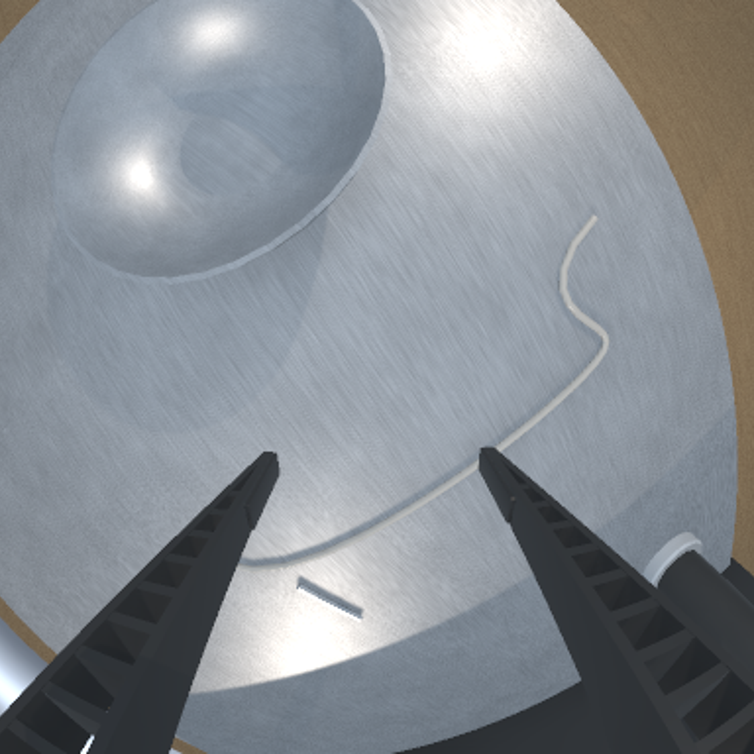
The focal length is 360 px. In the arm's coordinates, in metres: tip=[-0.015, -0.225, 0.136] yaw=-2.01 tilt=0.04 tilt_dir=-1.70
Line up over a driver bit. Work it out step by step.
Driver bit: at (328, 601)
Where the gripper would land: (370, 385)
Gap right in the image ≈ -0.043 m
Gap up in the image ≈ -0.185 m
Image right, in the arm's axes = (cos(yaw), sin(yaw)) = (cos(-2.01), sin(-2.01)) = (-0.425, -0.905)
Image up, in the arm's axes = (-sin(yaw), cos(yaw)) = (0.905, -0.425)
Move = gap right × image right + gap up × image up = -0.043 × (-0.425, -0.905) + (-0.185) × (0.905, -0.425) = (-0.149, 0.118) m
Target = tip + move = (-0.015, -0.225) + (-0.149, 0.118) = (-0.164, -0.107) m
Length of the move = √((-0.149)² + 0.118²) = 0.190 m
Lined up before moving (within 0.02 m)? 0.190 ≥ 0.02, so no
